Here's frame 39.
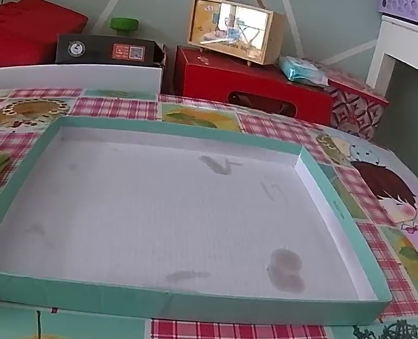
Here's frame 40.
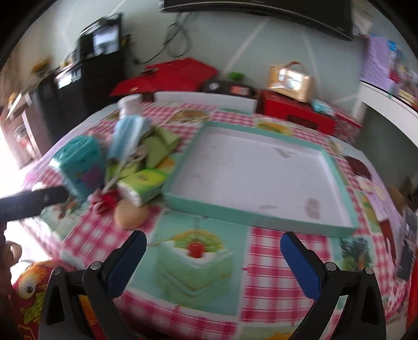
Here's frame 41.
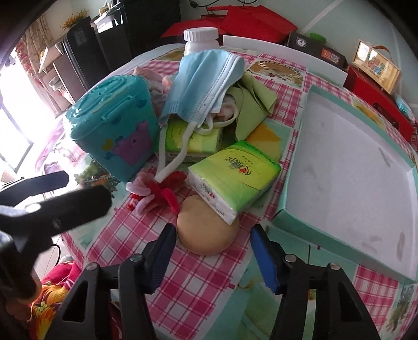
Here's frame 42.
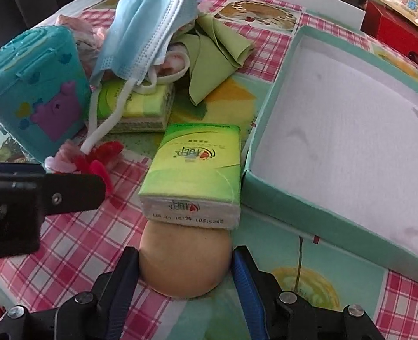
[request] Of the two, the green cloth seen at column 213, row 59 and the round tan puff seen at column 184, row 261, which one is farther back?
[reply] The green cloth
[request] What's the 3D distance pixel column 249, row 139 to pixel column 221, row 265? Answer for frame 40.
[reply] 27.8 cm
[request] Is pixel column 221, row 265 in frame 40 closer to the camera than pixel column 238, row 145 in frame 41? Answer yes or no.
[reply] No
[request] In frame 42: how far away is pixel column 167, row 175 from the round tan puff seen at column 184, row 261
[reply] 4.1 cm
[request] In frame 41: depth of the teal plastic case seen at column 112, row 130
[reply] 10.0 cm
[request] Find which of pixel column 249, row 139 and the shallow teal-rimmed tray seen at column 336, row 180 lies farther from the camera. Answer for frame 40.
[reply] Pixel column 249, row 139
